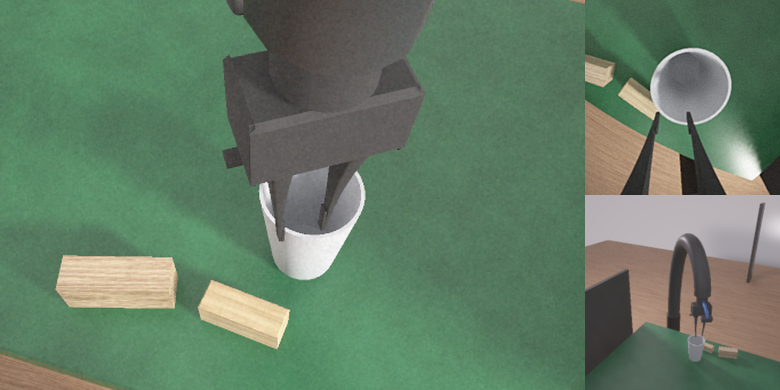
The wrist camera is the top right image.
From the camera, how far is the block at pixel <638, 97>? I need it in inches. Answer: I'd say 9.3 inches.
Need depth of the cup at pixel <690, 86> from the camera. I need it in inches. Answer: The cup at pixel <690, 86> sits about 9.8 inches away.
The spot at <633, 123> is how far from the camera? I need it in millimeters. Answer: Its depth is about 294 millimeters.
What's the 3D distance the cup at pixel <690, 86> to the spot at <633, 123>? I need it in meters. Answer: That's roughly 0.141 meters.
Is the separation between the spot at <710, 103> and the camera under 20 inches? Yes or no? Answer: yes
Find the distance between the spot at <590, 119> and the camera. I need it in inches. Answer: Depth: 50.1 inches.
